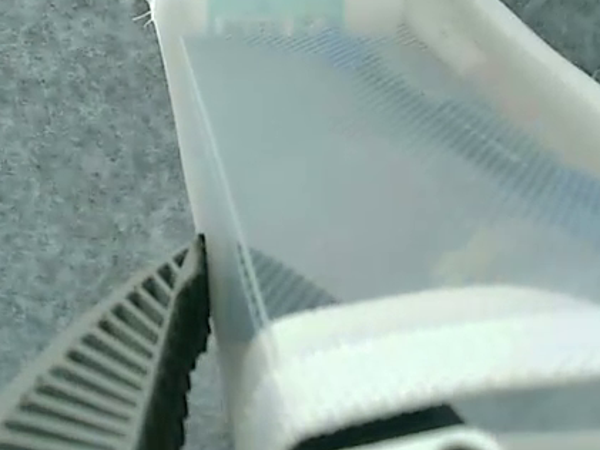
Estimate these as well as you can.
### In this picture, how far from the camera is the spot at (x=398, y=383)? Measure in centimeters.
8.9 cm

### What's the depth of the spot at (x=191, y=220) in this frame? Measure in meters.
0.262 m

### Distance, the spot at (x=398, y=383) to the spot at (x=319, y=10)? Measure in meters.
0.198 m

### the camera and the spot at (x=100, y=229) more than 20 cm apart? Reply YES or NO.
YES

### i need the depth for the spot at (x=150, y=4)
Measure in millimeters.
250 mm

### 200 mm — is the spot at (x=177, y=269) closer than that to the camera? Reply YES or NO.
YES

